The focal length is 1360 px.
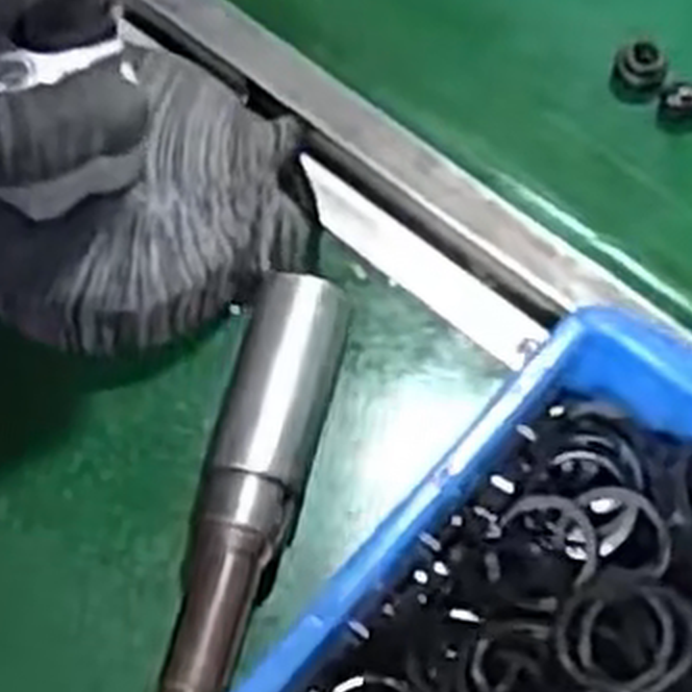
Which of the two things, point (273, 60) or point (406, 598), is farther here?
point (273, 60)

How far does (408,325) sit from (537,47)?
11.7 cm

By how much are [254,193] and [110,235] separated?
4.7 centimetres

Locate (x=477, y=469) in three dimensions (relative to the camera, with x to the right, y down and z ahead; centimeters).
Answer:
(3.7, 3.5, 38.5)

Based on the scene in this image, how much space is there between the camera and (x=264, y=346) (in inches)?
16.08

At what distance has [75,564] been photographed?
401 millimetres

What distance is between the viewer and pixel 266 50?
0.48 metres

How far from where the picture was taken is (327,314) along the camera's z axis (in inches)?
16.40

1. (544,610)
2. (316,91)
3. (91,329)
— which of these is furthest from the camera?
(316,91)

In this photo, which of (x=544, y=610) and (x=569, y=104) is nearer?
(x=544, y=610)

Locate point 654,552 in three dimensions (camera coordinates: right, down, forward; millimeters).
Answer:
(84, 56, 368)

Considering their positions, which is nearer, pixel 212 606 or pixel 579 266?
pixel 212 606

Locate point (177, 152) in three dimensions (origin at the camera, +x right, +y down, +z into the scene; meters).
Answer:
(-0.053, -0.061, 0.437)

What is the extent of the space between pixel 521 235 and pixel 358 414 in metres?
0.08

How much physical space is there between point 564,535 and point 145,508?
126mm

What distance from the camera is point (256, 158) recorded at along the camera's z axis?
17.09 inches

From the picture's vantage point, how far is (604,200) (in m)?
0.46

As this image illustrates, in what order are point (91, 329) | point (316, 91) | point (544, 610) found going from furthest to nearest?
point (316, 91) → point (91, 329) → point (544, 610)

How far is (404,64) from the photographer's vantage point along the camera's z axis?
49.8 centimetres

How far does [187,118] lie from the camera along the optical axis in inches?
17.55

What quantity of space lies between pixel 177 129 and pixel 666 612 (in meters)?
0.22

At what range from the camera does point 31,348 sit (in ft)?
1.42

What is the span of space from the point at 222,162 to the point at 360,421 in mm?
93
